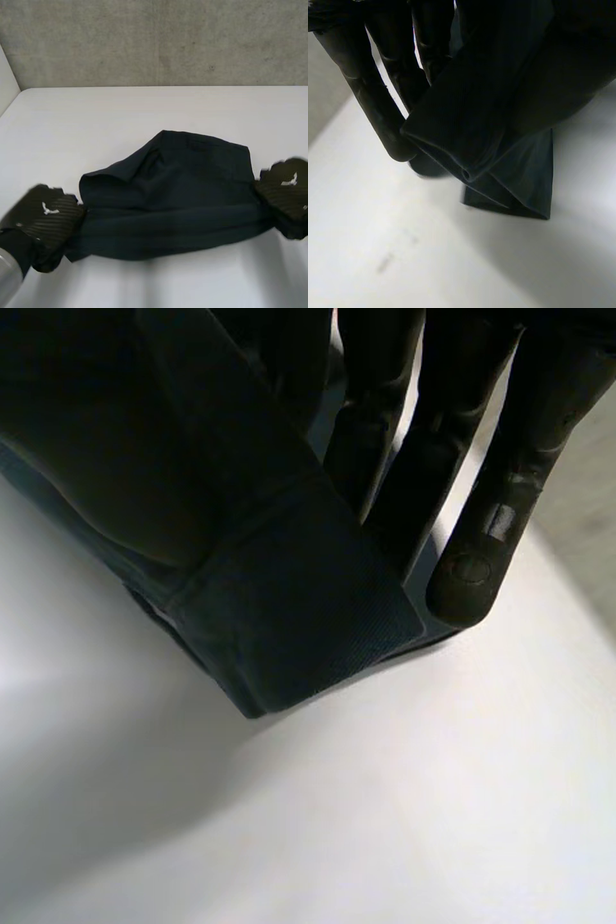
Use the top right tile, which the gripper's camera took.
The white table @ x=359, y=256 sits 0.342 m from the camera.
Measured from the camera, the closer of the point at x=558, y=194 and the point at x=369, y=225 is the point at x=558, y=194.
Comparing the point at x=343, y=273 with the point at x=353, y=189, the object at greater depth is the point at x=353, y=189.
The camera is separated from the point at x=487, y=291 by 0.217 m.
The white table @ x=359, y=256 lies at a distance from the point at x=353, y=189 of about 0.141 m.
